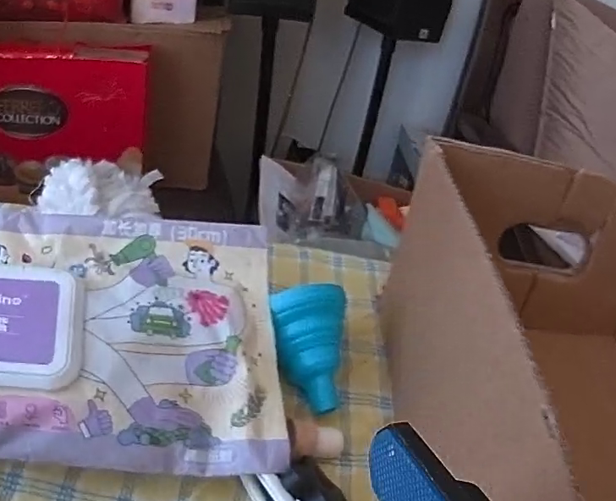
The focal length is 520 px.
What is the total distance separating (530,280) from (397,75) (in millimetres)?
807

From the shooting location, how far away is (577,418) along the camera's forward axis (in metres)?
0.338

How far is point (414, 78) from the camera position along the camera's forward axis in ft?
3.602

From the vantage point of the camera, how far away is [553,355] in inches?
15.29

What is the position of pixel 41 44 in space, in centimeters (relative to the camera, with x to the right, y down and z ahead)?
(-33.9, -28.5, 59.3)

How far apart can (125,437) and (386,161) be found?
1.060 metres

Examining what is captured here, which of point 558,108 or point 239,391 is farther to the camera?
point 558,108

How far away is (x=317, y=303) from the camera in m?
0.305

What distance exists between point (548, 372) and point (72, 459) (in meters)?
0.342

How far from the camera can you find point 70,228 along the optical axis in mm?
266

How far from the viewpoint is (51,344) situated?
0.697ft

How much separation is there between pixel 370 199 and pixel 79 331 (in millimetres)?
670

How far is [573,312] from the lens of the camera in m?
0.405

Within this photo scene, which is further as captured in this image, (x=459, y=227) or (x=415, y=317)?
(x=415, y=317)

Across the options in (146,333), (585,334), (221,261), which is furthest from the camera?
(585,334)

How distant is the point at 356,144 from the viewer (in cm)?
114.0

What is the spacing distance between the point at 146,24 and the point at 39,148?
0.769 ft

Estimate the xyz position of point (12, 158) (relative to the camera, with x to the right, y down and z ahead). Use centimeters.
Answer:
(-39.9, -13.3, 62.6)

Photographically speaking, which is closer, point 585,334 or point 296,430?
point 296,430

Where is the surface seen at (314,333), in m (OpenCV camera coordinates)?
(0.004, 0.048, 0.300)

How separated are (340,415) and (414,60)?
94.7cm

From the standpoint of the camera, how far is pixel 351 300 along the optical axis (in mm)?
399

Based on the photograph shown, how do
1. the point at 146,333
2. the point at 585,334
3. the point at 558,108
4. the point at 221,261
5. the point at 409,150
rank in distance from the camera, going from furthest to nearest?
the point at 409,150, the point at 558,108, the point at 585,334, the point at 221,261, the point at 146,333
